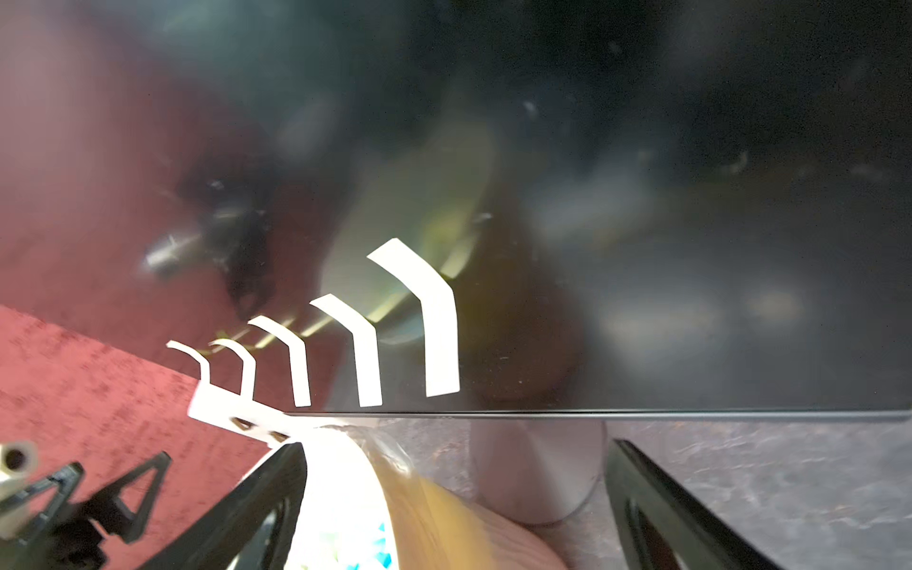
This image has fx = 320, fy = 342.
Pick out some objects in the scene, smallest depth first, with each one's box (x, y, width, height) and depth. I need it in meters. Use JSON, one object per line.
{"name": "black monitor", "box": [0, 0, 912, 417], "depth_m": 0.096}
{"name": "white plastic hook rack", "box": [167, 238, 293, 208], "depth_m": 0.585}

